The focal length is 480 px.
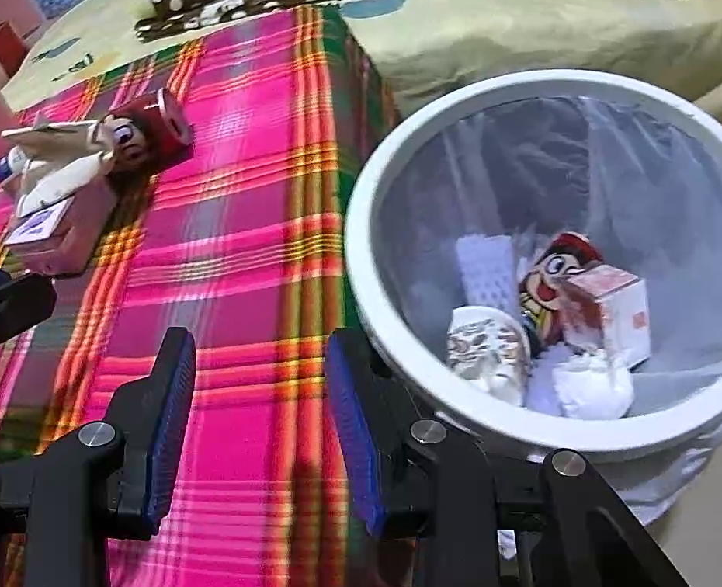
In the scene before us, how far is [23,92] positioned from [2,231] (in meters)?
0.731

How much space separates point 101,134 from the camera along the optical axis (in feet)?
0.825

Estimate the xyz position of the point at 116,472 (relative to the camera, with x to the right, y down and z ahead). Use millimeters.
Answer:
(-40, 32, 70)

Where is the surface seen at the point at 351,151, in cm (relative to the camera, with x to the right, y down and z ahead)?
(-0.5, -9.1, 29.9)

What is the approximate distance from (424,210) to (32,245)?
9.84 inches

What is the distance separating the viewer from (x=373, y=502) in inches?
2.78

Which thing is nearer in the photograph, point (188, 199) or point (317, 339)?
point (317, 339)

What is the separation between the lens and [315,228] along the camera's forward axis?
248mm

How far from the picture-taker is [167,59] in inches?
17.31

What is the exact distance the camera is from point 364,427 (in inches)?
3.36

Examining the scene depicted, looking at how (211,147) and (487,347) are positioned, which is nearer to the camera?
(487,347)

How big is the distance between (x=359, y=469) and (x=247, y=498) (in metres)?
0.108

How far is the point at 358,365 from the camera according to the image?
0.104 meters

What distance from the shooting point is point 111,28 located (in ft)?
2.844

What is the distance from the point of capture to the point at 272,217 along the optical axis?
0.856ft

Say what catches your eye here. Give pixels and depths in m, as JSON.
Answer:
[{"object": "paper cup", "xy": [487, 354], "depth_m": 0.258}, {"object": "small carton", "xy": [612, 307], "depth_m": 0.252}, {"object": "white bin", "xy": [562, 91], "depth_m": 0.281}]

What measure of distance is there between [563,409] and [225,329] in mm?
182

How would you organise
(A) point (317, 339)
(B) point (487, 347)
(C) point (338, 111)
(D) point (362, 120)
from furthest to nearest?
1. (D) point (362, 120)
2. (C) point (338, 111)
3. (B) point (487, 347)
4. (A) point (317, 339)
